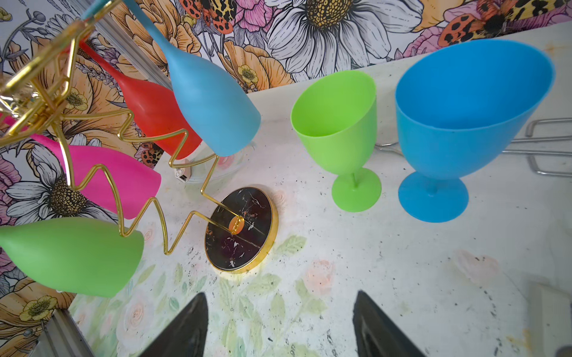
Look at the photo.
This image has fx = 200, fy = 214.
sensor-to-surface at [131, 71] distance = 67.1 centimeters
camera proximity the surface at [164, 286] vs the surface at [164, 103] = The surface at [164, 103]
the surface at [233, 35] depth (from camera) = 51.1 centimeters
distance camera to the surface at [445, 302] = 21.6 centimeters
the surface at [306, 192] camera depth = 36.0 centimeters
